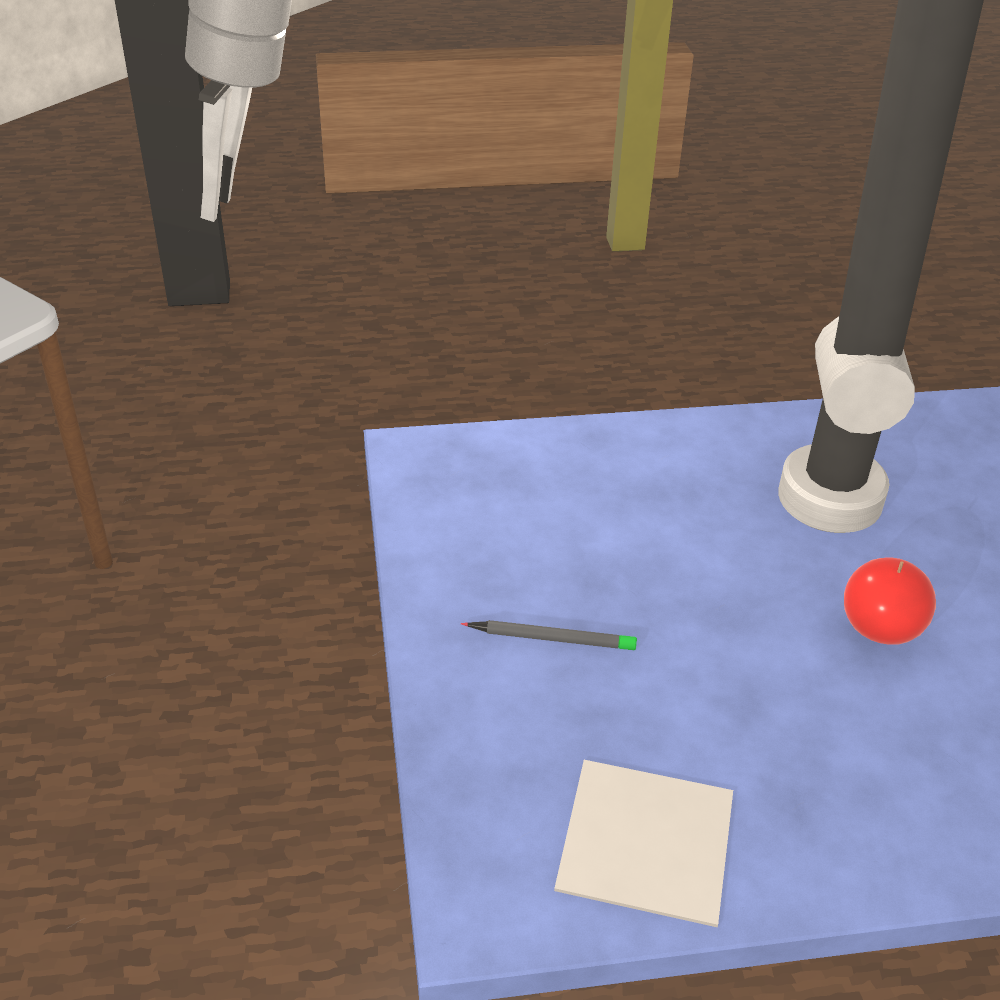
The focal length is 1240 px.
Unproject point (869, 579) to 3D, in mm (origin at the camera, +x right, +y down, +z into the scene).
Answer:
(292, 63, 978)

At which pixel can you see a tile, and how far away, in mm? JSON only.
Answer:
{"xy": [647, 843], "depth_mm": 855}

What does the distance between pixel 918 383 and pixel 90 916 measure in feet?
5.707

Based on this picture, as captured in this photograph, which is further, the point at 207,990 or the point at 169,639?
the point at 169,639

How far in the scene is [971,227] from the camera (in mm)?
2871

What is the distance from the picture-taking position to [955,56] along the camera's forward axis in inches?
33.28

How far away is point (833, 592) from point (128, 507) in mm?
1355

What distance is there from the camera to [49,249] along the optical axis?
2692mm

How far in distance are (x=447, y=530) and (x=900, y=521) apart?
1.347 ft

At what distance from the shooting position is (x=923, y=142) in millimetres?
884

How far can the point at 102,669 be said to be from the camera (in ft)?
5.878

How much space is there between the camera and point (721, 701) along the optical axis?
0.957m

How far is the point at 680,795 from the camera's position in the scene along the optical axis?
885mm

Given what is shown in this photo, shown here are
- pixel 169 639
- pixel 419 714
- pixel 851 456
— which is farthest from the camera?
pixel 169 639

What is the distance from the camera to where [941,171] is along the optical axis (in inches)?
35.75

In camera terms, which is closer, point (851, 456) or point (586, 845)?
point (586, 845)

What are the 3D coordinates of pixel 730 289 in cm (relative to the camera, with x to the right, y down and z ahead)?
(49.1, -44.9, 263.5)

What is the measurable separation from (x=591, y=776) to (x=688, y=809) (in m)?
0.073
